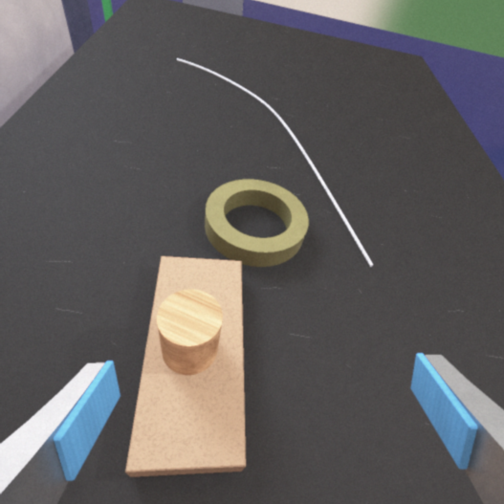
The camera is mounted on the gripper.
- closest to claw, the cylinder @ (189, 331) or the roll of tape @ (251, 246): the cylinder
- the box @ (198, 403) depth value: 239 mm
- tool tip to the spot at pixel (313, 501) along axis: 61 mm
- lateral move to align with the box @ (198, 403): 47 mm to the left
